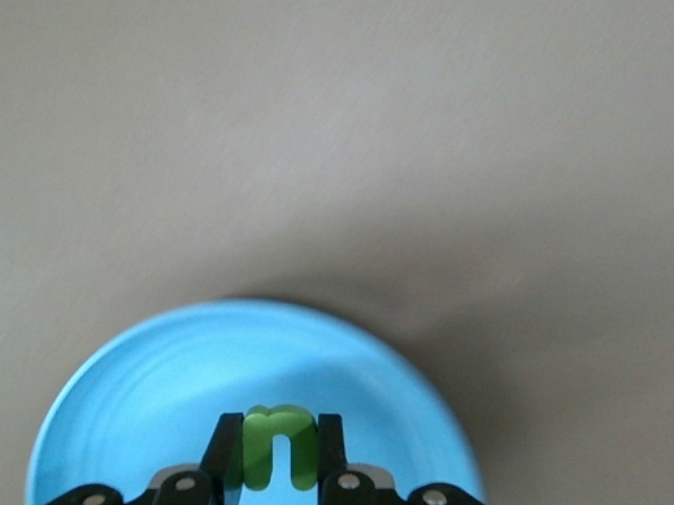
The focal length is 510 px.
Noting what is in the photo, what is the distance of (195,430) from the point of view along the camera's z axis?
229 millimetres

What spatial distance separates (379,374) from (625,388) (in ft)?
0.35

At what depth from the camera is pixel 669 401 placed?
0.23m

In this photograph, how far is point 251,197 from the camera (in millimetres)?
222

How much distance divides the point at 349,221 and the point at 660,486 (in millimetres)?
181

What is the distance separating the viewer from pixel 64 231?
0.745 feet

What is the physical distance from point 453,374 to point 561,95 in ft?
0.42

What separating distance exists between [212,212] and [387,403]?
0.11 m

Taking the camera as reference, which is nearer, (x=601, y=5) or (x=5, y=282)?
(x=601, y=5)

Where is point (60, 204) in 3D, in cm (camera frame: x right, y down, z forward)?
(-12.8, -2.2, 22.6)

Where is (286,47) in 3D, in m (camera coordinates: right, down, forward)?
(-0.022, -0.088, 0.214)

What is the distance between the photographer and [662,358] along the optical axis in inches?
8.77

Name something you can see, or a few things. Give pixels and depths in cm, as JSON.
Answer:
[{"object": "blue plate", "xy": [139, 390], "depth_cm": 22.5}]

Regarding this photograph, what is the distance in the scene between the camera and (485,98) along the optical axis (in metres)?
0.21

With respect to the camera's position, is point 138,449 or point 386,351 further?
point 138,449

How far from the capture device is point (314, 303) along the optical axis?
226 mm

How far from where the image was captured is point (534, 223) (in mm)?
218
